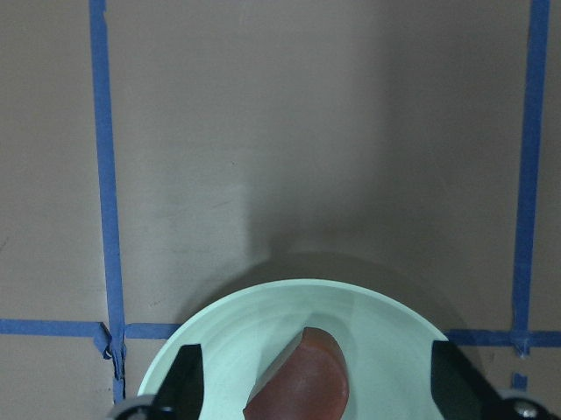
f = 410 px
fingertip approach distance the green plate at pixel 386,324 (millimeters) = 64
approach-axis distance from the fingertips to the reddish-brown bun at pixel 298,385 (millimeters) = 37
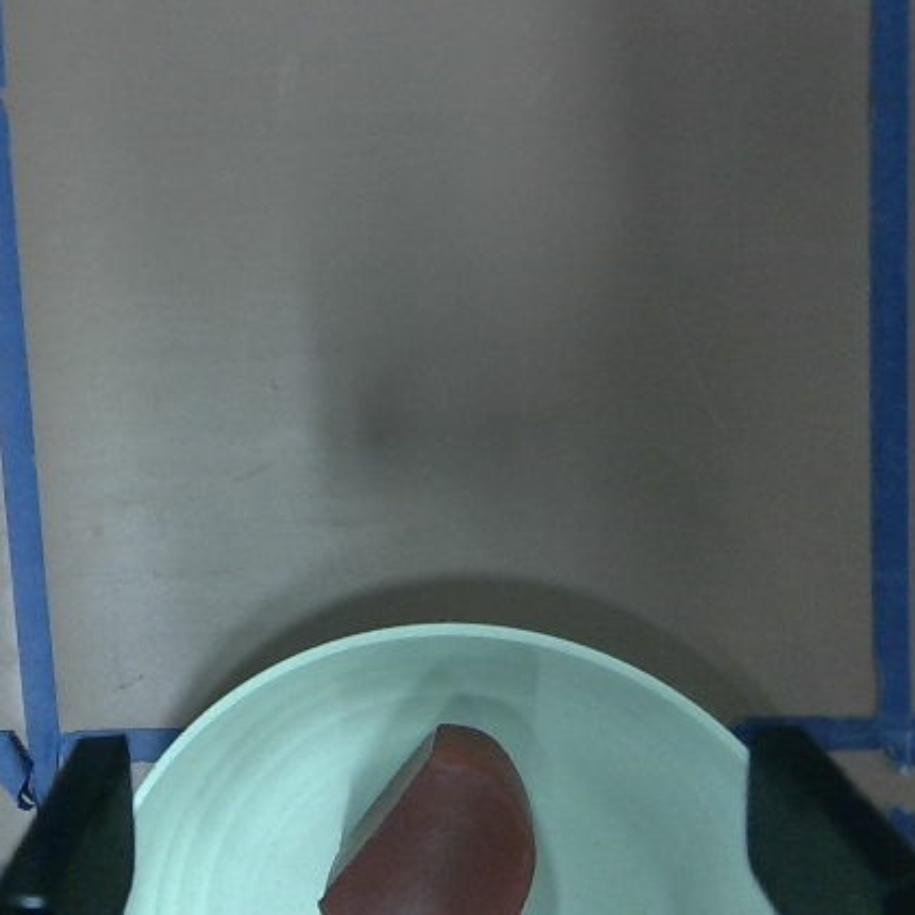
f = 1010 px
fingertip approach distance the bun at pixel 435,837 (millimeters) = 58
